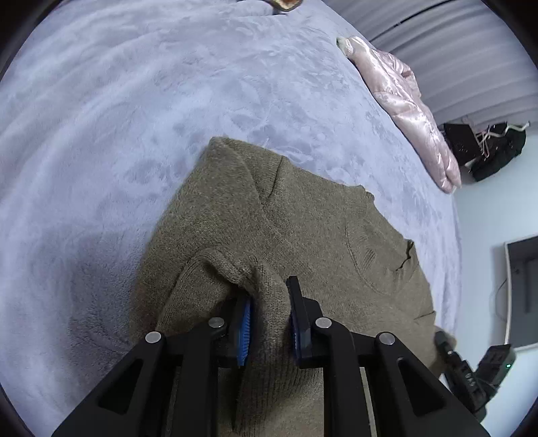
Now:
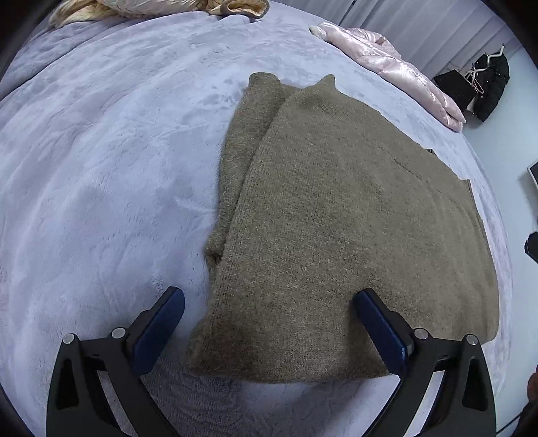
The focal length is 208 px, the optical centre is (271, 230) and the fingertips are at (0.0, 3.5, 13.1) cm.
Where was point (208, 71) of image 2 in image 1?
[161, 100]
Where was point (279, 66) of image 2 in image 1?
[270, 98]
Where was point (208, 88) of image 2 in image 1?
[146, 140]
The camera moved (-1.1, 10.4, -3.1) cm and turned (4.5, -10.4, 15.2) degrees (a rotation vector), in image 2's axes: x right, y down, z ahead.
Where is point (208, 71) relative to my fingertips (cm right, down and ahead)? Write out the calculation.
Same point in image 1: (161, 100)
Lens distortion: too large to triangulate
Depth ≈ 16.0 cm
Right of the camera ≈ -6.4 cm
Down from the camera ≈ -16.2 cm
Offset = (right, down, depth) - fingertips = (-6.4, -16.2, 16.0) - (0.0, 3.5, 13.1) = (-6.4, -19.7, 2.9) cm
If I closed now, would that point be between the fingertips? no
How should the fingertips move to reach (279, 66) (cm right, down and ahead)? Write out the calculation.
Same point in image 1: (270, 98)
Lens distortion: too large to triangulate
Depth ≈ 20.9 cm
Right of the camera ≈ 1.1 cm
Down from the camera ≈ -21.4 cm
Offset = (right, down, depth) - fingertips = (1.1, -21.4, 20.9) - (0.0, 3.5, 13.1) = (1.1, -24.9, 7.8) cm
If I closed now, would that point be between the fingertips? no
